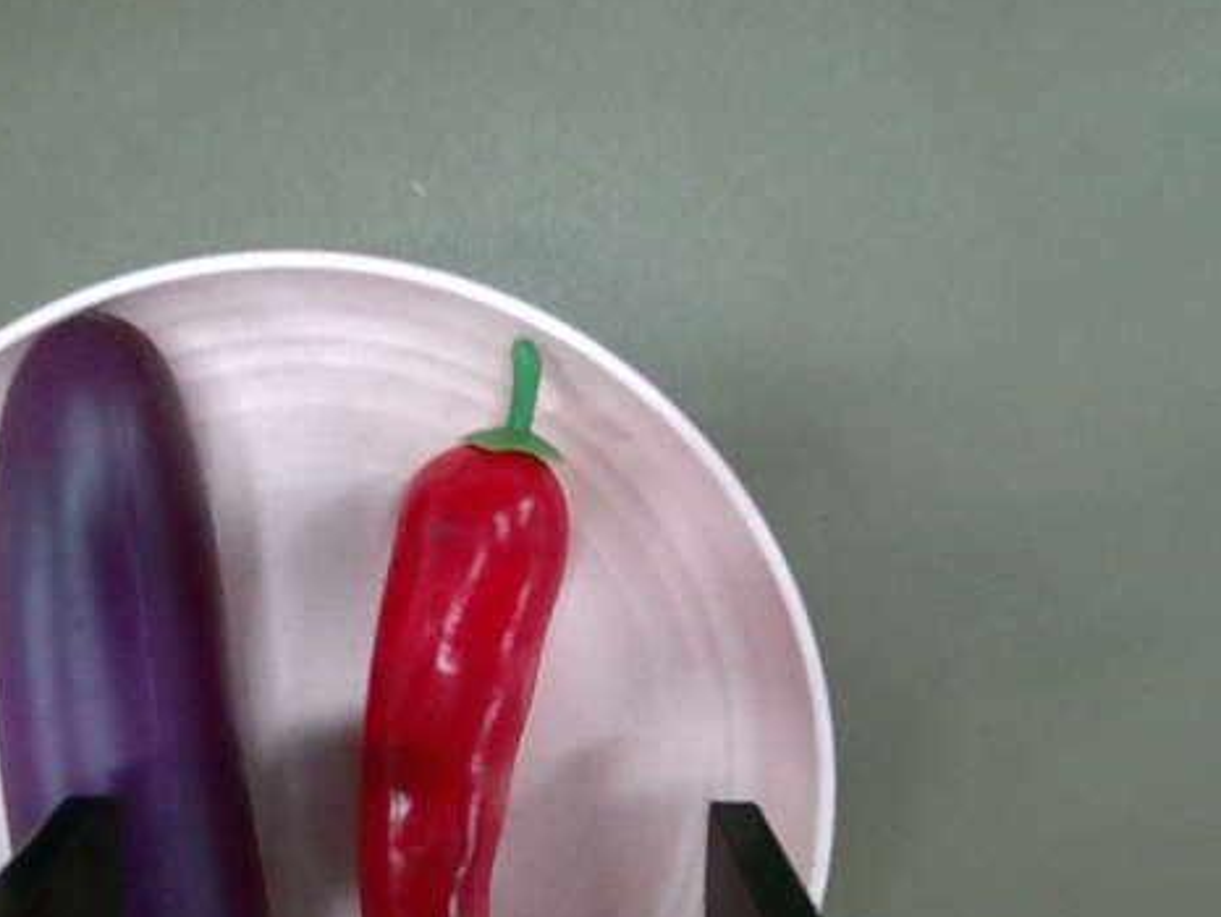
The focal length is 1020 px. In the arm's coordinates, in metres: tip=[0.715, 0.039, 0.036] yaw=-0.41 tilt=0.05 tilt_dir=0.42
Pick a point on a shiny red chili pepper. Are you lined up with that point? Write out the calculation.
Shiny red chili pepper: at (480, 551)
Where the gripper would land: (418, 782)
Gap right in the picture ≈ 0.012 m
Gap up in the picture ≈ 0.041 m
Picture right, in the arm's axes = (cos(yaw), sin(yaw)) = (cos(-0.41), sin(-0.41)) = (0.917, -0.399)
Picture up, in the arm's axes = (-sin(yaw), cos(yaw)) = (0.399, 0.917)
Move = gap right · picture right + gap up · picture up = 0.012 · (0.917, -0.399) + 0.041 · (0.399, 0.917) = (0.027, 0.033) m
Target = tip + move = (0.715, 0.039) + (0.027, 0.033) = (0.742, 0.072) m
Length of the move = √(0.027² + 0.033²) = 0.043 m
Lined up (within 0.02 m)? 0.043 ≥ 0.02, so no
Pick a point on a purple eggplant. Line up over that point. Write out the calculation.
Purple eggplant: at (100, 572)
Where the gripper would land: (418, 782)
Gap right in the picture ≈ -0.051 m
Gap up in the picture ≈ 0.040 m
Picture right, in the arm's axes = (cos(yaw), sin(yaw)) = (cos(-0.41), sin(-0.41)) = (0.917, -0.399)
Picture up, in the arm's axes = (-sin(yaw), cos(yaw)) = (0.399, 0.917)
Move = gap right · picture right + gap up · picture up = -0.051 · (0.917, -0.399) + 0.040 · (0.399, 0.917) = (-0.031, 0.057) m
Target = tip + move = (0.715, 0.039) + (-0.031, 0.057) = (0.684, 0.096) m
Length of the move = √((-0.031)² + 0.057²) = 0.065 m
Lined up to begin with (within 0.02 m)? 0.065 ≥ 0.02, so no
